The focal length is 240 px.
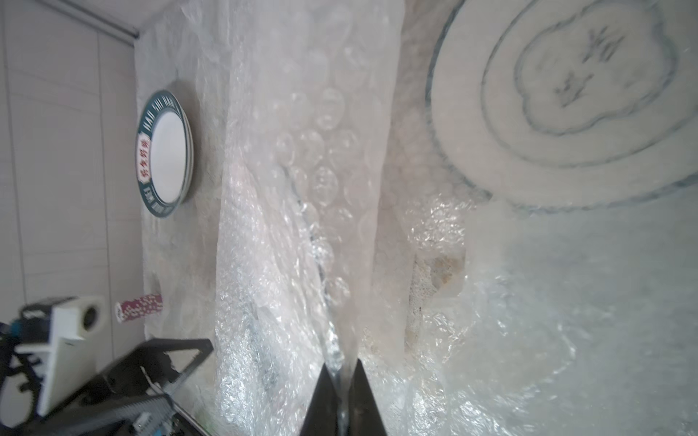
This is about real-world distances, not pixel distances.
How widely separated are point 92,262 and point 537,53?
0.840 metres

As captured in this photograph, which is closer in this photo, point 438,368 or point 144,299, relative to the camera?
point 438,368

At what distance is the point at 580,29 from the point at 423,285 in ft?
0.685

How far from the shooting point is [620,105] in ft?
0.521

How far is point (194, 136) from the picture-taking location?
1.432ft

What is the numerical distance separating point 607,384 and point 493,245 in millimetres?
110

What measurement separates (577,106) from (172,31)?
62.2 centimetres

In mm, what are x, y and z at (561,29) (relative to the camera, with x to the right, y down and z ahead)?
(155, -128, 172)

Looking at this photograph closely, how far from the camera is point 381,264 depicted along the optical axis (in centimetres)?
25.4

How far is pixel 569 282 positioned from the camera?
0.176 meters

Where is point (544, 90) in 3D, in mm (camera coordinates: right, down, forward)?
(148, -92, 178)

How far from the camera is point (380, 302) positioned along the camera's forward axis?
0.842 feet

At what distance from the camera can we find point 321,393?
7.4 centimetres

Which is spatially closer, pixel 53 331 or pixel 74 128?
pixel 53 331

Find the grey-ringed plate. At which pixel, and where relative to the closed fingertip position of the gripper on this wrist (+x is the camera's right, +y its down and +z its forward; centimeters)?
(566, 94), offset (15.8, -13.7, 7.7)

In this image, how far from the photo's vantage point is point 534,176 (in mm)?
184

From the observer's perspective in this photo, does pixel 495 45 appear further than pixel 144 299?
No

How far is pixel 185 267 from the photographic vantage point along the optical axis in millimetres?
477
